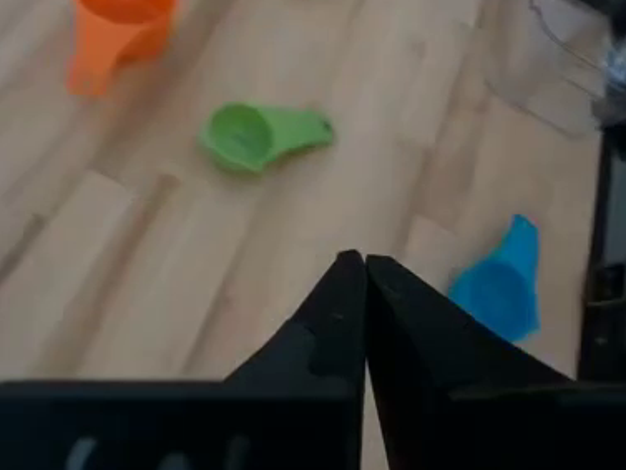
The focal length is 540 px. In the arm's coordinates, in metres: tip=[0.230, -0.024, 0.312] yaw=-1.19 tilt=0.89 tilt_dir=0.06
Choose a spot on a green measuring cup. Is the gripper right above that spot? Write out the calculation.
Green measuring cup: at (251, 133)
Where the gripper would land: (170, 411)
Error right in the picture ≈ 0.038 m
Error up in the picture ≈ 0.225 m
Picture right, in the arm's axes = (cos(yaw), sin(yaw)) = (cos(-1.19), sin(-1.19)) = (0.372, -0.928)
Picture up, in the arm's axes = (-sin(yaw), cos(yaw)) = (0.928, 0.372)
Move = error right * picture right + error up * picture up = 0.038 * (0.372, -0.928) + 0.225 * (0.928, 0.372) = (0.223, 0.048) m
New position = tip + move = (0.230, -0.024) + (0.223, 0.048) = (0.453, 0.024) m
Distance to move = sqrt(0.223^2 + 0.048^2) = 0.228 m
Lined up (within 0.02 m)? 0.228 >= 0.02, so no
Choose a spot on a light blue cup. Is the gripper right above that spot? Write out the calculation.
Light blue cup: at (493, 289)
Where the gripper would land: (170, 411)
Error right in the picture ≈ 0.265 m
Error up in the picture ≈ 0.106 m
Picture right, in the arm's axes = (cos(yaw), sin(yaw)) = (cos(-1.19), sin(-1.19)) = (0.372, -0.928)
Picture up, in the arm's axes = (-sin(yaw), cos(yaw)) = (0.928, 0.372)
Move = error right * picture right + error up * picture up = 0.265 * (0.372, -0.928) + 0.106 * (0.928, 0.372) = (0.197, -0.206) m
New position = tip + move = (0.230, -0.024) + (0.197, -0.206) = (0.427, -0.230) m
Distance to move = sqrt(0.197^2 + (-0.206)^2) = 0.285 m
Lined up (within 0.02 m)? 0.285 >= 0.02, so no
